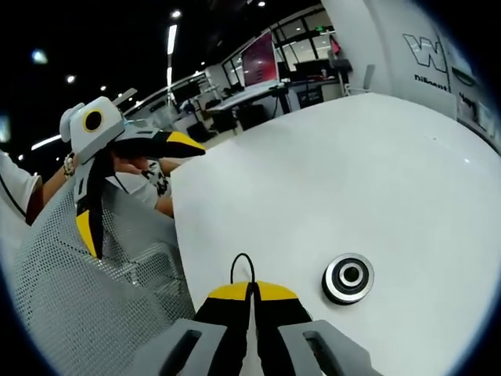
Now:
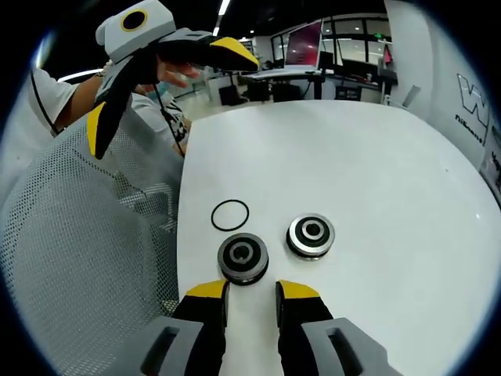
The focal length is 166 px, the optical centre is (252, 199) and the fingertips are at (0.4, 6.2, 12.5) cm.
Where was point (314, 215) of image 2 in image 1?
[346, 255]
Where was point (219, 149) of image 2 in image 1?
[207, 200]
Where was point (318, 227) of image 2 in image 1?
[356, 270]
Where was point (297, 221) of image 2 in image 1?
[332, 267]
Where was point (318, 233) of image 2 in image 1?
[357, 277]
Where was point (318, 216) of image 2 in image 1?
[352, 256]
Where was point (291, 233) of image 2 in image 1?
[328, 284]
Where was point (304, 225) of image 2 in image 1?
[342, 272]
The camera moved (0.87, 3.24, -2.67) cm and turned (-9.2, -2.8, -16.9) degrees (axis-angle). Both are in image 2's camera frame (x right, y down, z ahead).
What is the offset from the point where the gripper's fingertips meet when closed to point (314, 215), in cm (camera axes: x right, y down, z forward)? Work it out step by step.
In image 1: (346, 255)
Lens distortion: too large to triangulate
Estimated depth ≈ 14.8 cm
Right of the camera ≈ 5.8 cm
Down from the camera ≈ 1.5 cm
Offset = (right, down, depth) - fingertips = (5.8, 1.5, 14.8) - (0.4, 6.2, 12.5) = (5.4, -4.7, 2.3) cm
Between the fingers? no
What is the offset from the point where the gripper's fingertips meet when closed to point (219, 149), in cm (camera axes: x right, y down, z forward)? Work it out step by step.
In image 1: (207, 200)
Lens distortion: too large to triangulate
Estimated depth ≈ 29.2 cm
Right of the camera ≈ -6.1 cm
Down from the camera ≈ -9.2 cm
Offset = (right, down, depth) - fingertips = (-6.1, -9.2, 29.2) - (0.4, 6.2, 12.5) = (-6.5, -15.4, 16.7) cm
Between the fingers? no
